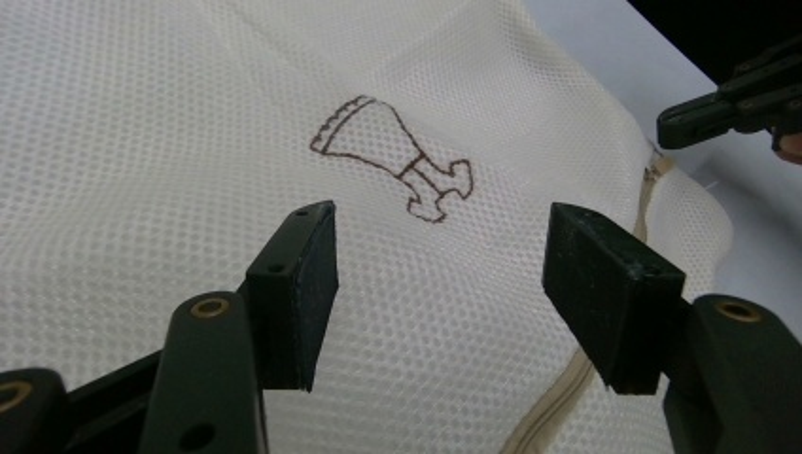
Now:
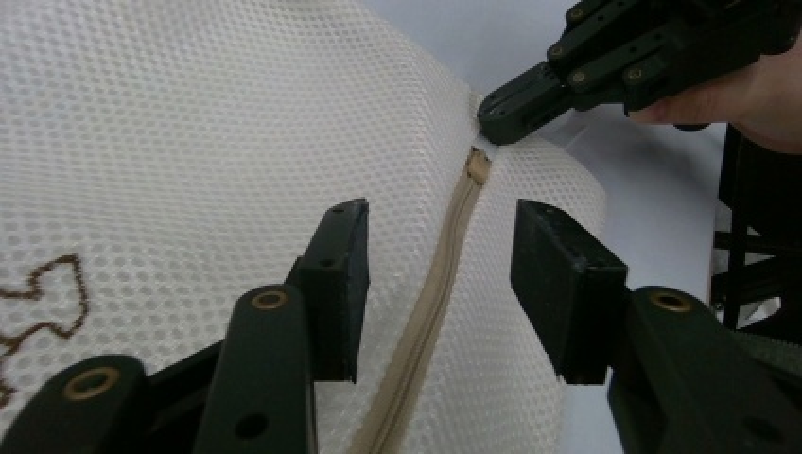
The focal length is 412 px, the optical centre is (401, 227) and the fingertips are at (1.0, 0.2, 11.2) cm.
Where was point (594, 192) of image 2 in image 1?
[723, 228]
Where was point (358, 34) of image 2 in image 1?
[578, 87]
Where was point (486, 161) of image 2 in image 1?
[652, 180]
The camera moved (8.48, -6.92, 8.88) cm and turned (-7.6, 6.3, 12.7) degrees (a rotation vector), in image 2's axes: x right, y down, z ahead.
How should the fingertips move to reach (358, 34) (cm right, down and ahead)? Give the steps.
Match in image 1: (578, 87)
Lens distortion: small
With the camera's turn undone = (578, 87) rotated by (7.6, -6.3, -12.7) degrees = (494, -3)
Shift in x = 494 − 358 = 136 px
Pixels from centre = 494 − 401 = 93 px
Depth = (focal length × move right − pixels from centre × move ahead) / shift = (412 × 8.48 − 93 × 8.88) / 136 = (3493.76 − 825.84) / 136 = 2667.92 / 136 = 19.6 cm
Right of the camera = (x − centre x) × depth / focal length = (358 − 401) × 19.6 / 412 = -2.0 cm
Down from the camera = (y − centre y) × depth / focal length = (34 − 227) × 19.6 / 412 = -9.2 cm
Offset = (right, down, depth) − fingertips = (-2.0, -9.2, 19.6) − (1.0, 0.2, 11.2) = (-3.0, -9.4, 8.4) cm
Would closing now pinch that exact spot? no
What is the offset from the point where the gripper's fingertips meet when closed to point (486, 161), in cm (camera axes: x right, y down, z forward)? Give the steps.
Match in image 1: (652, 180)
Lens distortion: small
With the camera's turn undone = (652, 180) rotated by (7.6, -6.3, -12.7) degrees = (579, 80)
Shift in x = 579 − 486 = 93 px
Pixels from centre = 579 − 401 = 178 px
Depth = (focal length × move right − pixels from centre × move ahead) / shift = (412 × 8.48 − 178 × 8.88) / 93 = (3493.76 − 1580.64) / 93 = 1913.12 / 93 = 20.6 cm
Right of the camera = (x − centre x) × depth / focal length = (486 − 401) × 20.6 / 412 = 4.3 cm
Down from the camera = (y − centre y) × depth / focal length = (161 − 227) × 20.6 / 412 = -3.3 cm
Offset = (right, down, depth) − fingertips = (4.3, -3.3, 20.6) − (1.0, 0.2, 11.2) = (3.3, -3.5, 9.4) cm
Would closing now pinch that exact spot? no
